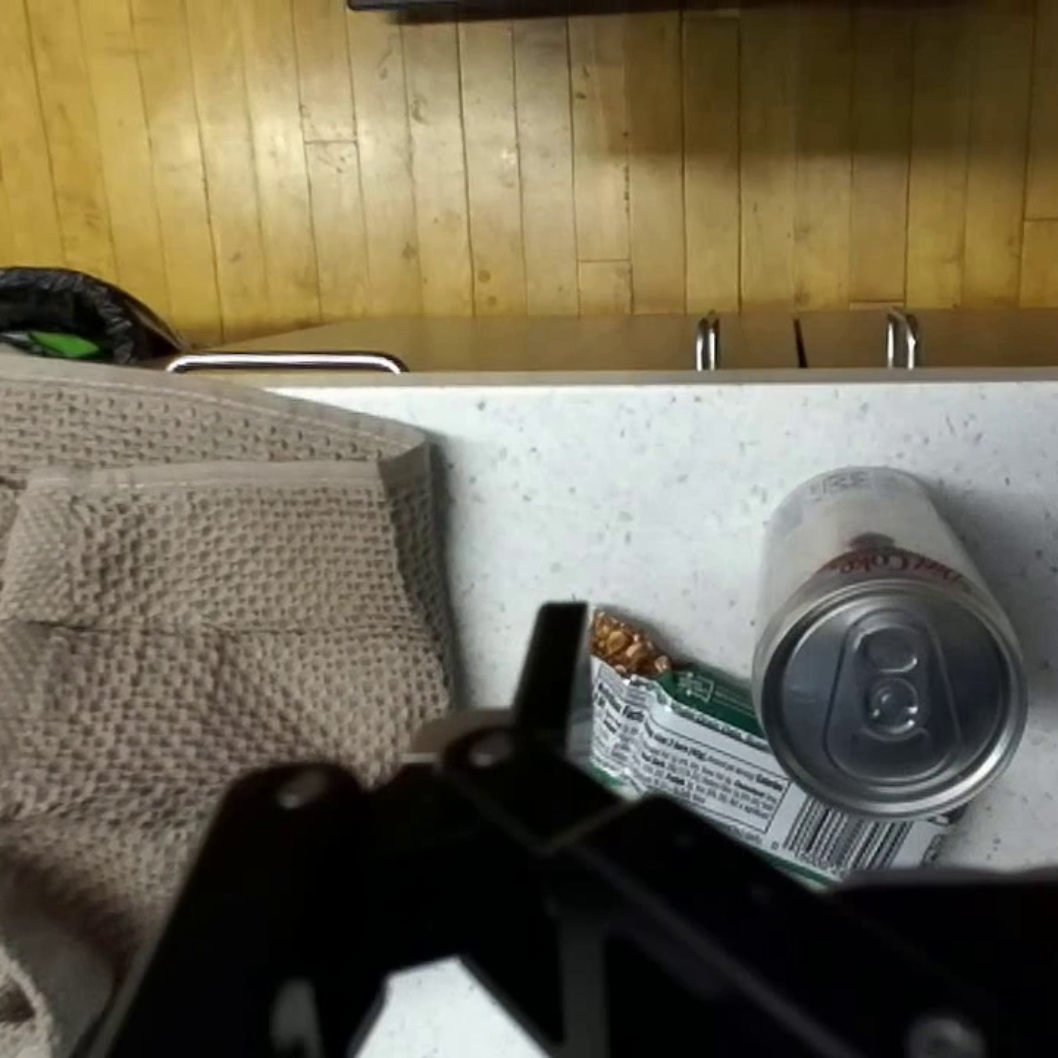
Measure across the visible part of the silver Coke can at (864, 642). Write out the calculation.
Real span: about 5.4 cm
Edges: (757, 642), (1016, 642)
Apparent span = 1016 - 757 = 259 px
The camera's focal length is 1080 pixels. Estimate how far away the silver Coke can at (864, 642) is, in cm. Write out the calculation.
Depth = focal length * real span / apparent span = 1080 * 5.4 / 259 = 22.5 cm
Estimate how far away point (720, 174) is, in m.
1.166
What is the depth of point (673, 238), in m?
1.194
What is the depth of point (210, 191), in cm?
124.3
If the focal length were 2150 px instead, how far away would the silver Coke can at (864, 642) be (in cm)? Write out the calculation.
Depth = focal length * real span / apparent span = 2150 * 5.4 / 259 = 44.8 cm
